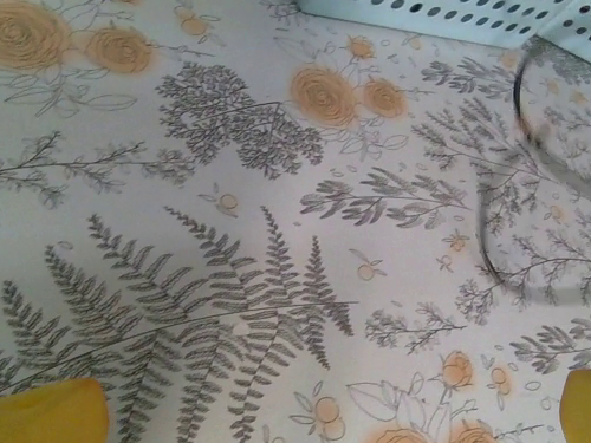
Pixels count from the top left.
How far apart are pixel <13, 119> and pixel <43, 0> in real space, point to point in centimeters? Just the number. 6.7
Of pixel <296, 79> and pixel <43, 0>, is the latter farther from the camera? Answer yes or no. No.
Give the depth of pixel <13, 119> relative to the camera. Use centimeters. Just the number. 19.2
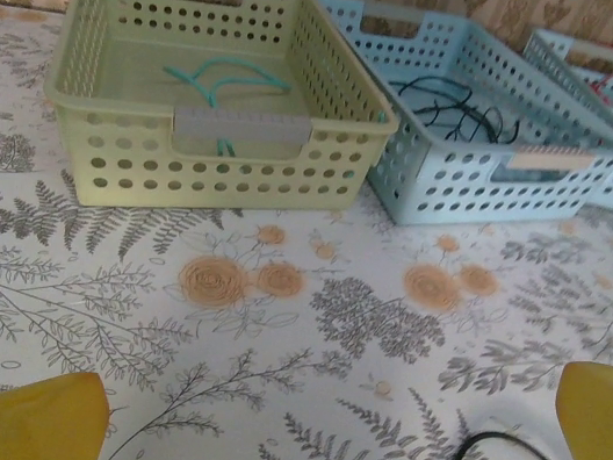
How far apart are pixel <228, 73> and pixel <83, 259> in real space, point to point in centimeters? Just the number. 27.3
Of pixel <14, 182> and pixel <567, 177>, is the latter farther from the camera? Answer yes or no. Yes.
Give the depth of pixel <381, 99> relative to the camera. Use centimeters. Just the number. 31.6
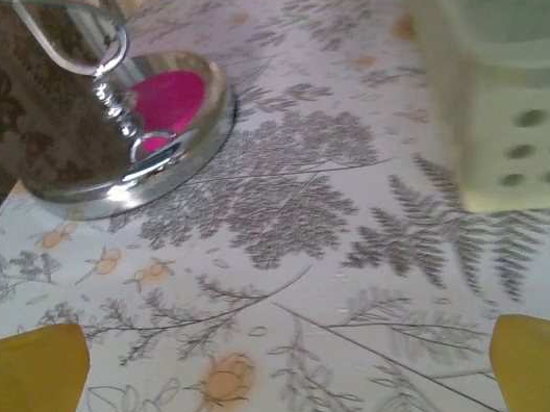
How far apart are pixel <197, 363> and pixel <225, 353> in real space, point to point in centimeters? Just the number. 1.2
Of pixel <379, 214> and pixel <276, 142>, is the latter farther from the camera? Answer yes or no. Yes.
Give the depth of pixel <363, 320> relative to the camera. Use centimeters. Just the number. 15.5
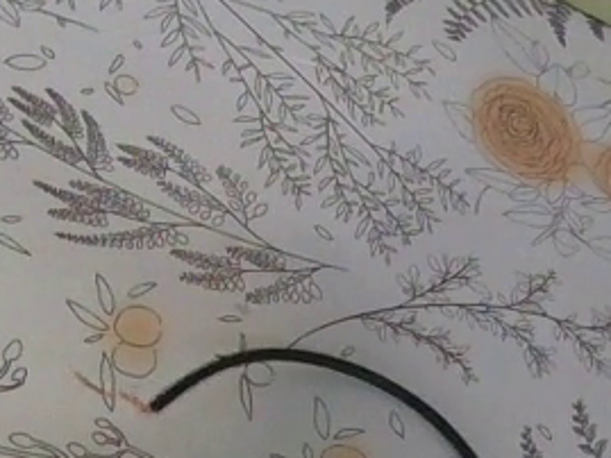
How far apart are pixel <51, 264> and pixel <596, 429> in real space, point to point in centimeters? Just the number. 14.6
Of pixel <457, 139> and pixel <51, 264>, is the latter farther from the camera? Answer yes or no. No.
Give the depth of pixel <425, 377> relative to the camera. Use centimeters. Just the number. 22.7
